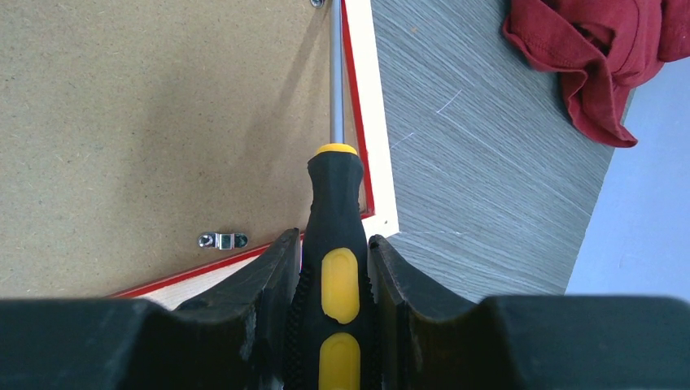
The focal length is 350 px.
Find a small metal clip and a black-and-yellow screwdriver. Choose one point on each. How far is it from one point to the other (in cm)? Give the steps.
Small metal clip: at (224, 241), depth ≈ 17.3 cm
Black-and-yellow screwdriver: at (331, 361), depth ≈ 9.7 cm
Gap in the image plane ≈ 6.0 cm
Depth gap = 17.3 - 9.7 = 7.6 cm
Total distance = √(gap in the image plane² + depth gap²) = √(6.0² + 7.6²) = 9.7 cm
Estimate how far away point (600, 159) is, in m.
0.36
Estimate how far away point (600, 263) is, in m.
0.36
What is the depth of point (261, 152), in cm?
17.9
